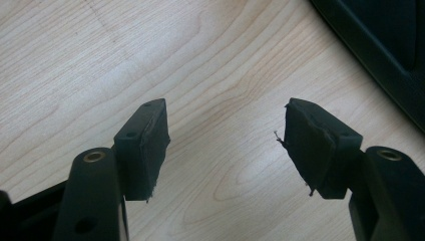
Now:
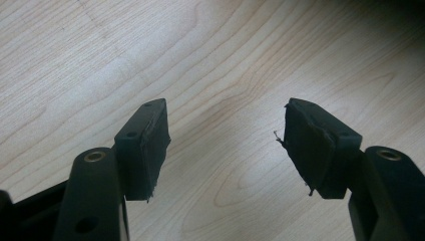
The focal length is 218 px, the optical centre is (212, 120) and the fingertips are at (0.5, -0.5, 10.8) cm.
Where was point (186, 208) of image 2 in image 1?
[188, 201]
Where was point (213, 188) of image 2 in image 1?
[212, 183]
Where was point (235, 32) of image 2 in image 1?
[235, 38]
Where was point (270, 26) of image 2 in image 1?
[267, 34]
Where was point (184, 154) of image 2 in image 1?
[186, 151]
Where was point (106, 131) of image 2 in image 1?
[114, 128]
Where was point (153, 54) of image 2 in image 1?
[159, 58]
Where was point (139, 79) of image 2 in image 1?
[146, 81]
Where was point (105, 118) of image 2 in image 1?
[113, 116]
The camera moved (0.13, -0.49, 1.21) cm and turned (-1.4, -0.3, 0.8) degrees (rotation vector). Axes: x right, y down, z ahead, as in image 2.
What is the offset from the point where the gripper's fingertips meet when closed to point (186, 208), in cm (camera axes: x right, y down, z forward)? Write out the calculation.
Same point in image 1: (188, 201)
Lens distortion: small
Corrected for the turn = (188, 201) rotated by (1.4, 0.3, -0.8) degrees = (190, 195)
Disparity in y = 195 - 208 = -13 px
Pixels from centre = 195 - 120 = 75 px
Depth = (focal length * move down - pixels from centre * move ahead) / disparity = (218 * (-0.49) - 75 * 1.21) / (-13) = (-106.82 - 90.75) / (-13) = -197.57 / (-13) = 15.2 cm
Right of the camera = (x - centre x) * depth / focal length = (186 - 212) * 15.2 / 218 = -1.8 cm
Down from the camera = (y - centre y) * depth / focal length = (208 - 120) * 15.2 / 218 = 6.1 cm
Offset = (right, down, depth) - fingertips = (-1.8, 6.1, 15.2) - (0.5, -0.5, 10.8) = (-2.3, 6.6, 4.4) cm
If I closed now, would that point be between the fingertips? no
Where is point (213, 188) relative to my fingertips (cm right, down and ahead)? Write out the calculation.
Same point in image 1: (212, 183)
Lens distortion: small
Corrected for the turn = (212, 183) rotated by (1.4, 0.3, -0.8) degrees = (214, 177)
Disparity in y = 177 - 188 = -11 px
Pixels from centre = 177 - 120 = 57 px
Depth = (focal length * move down - pixels from centre * move ahead) / disparity = (218 * (-0.49) - 57 * 1.21) / (-11) = (-106.82 - 68.97) / (-11) = -175.79 / (-11) = 16.0 cm
Right of the camera = (x - centre x) * depth / focal length = (213 - 212) * 16.0 / 218 = 0.1 cm
Down from the camera = (y - centre y) * depth / focal length = (188 - 120) * 16.0 / 218 = 5.0 cm
Offset = (right, down, depth) - fingertips = (0.1, 5.0, 16.0) - (0.5, -0.5, 10.8) = (-0.4, 5.5, 5.2) cm
If I closed now, would that point be between the fingertips? no
